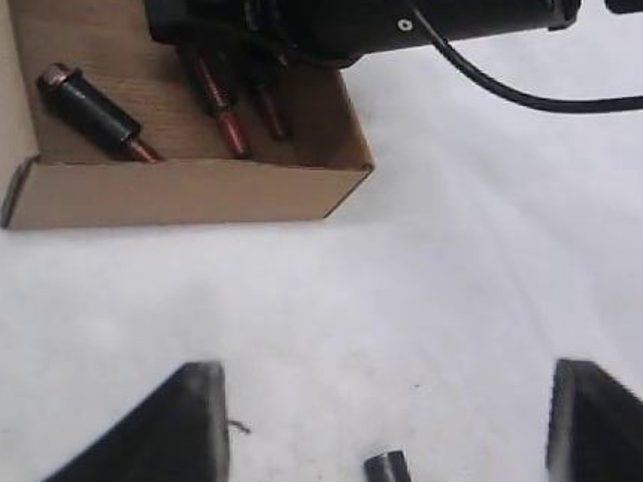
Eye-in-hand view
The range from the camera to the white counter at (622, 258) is 18.3 inches.
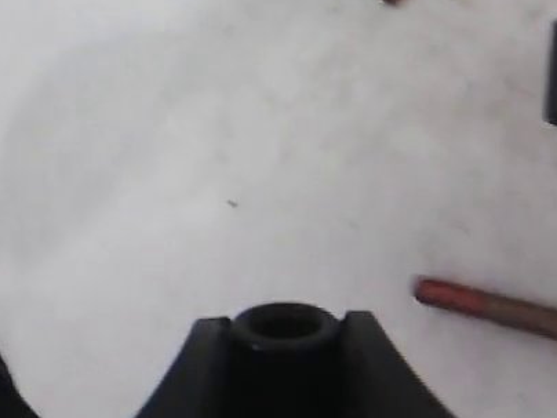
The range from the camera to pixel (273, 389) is 4.1 inches.
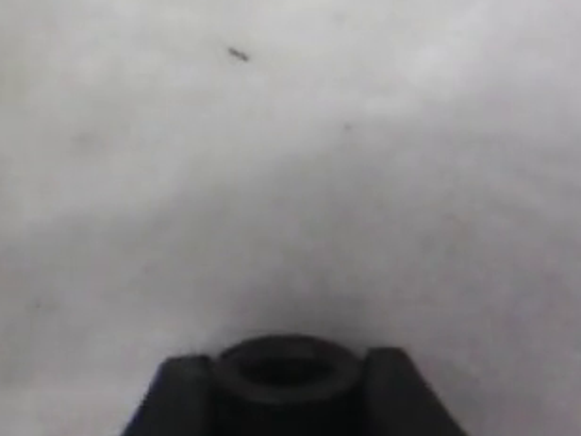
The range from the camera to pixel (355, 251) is 5.6 inches.
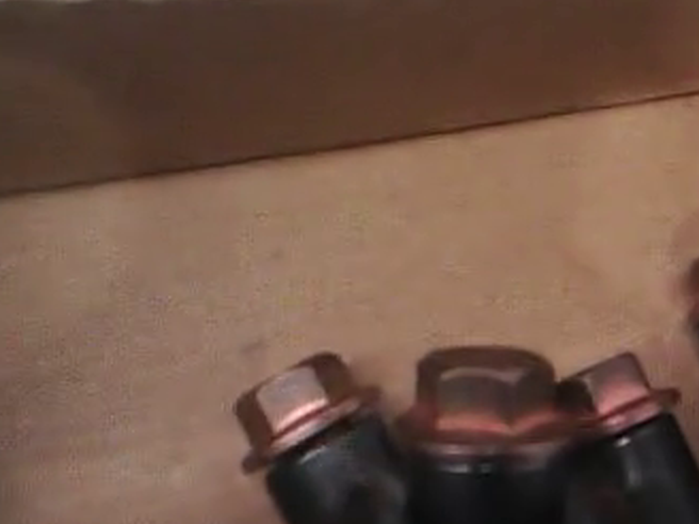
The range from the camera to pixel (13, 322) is 6.2 inches.
